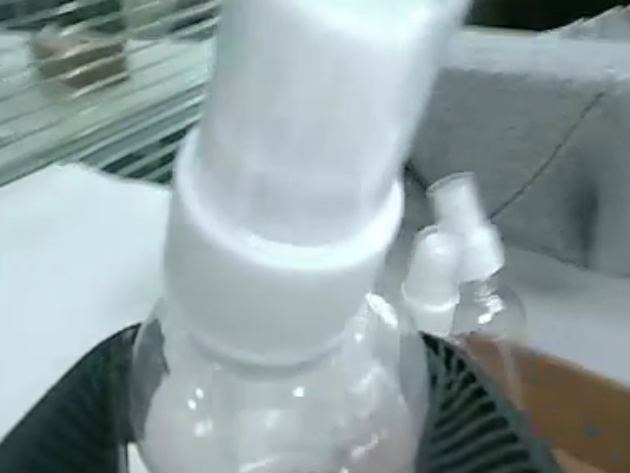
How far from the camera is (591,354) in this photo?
1.418 ft

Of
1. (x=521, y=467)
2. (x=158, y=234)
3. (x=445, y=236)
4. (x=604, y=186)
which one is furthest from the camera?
(x=158, y=234)

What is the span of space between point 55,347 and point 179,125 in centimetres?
48.2

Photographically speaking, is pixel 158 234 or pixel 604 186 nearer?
pixel 604 186

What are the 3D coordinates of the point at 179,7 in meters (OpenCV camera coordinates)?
(-0.163, -0.276, 0.896)

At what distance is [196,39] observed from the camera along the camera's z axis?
0.928 m

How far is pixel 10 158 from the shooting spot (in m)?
0.763

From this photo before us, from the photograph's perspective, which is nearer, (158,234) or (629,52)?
(629,52)

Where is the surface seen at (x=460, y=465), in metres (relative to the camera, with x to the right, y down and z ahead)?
(0.019, 0.029, 0.097)

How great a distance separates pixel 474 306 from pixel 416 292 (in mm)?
54

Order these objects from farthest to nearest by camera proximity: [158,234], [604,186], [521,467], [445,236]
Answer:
[158,234] → [604,186] → [445,236] → [521,467]

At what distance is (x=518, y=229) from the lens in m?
0.502

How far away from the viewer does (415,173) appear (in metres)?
0.491

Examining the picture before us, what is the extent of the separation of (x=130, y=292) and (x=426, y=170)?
0.772 ft

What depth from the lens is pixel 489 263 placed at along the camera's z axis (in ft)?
1.000

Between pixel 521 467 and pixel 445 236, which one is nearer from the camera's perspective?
pixel 521 467

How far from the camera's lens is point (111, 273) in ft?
1.911

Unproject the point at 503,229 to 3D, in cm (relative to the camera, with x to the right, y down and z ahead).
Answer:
(12.9, -0.5, 51.4)

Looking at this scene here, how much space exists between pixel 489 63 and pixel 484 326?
126 millimetres

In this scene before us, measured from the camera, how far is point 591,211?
42.4 centimetres

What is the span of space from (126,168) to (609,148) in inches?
25.48

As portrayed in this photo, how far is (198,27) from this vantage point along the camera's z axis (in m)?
0.927

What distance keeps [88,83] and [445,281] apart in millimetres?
651
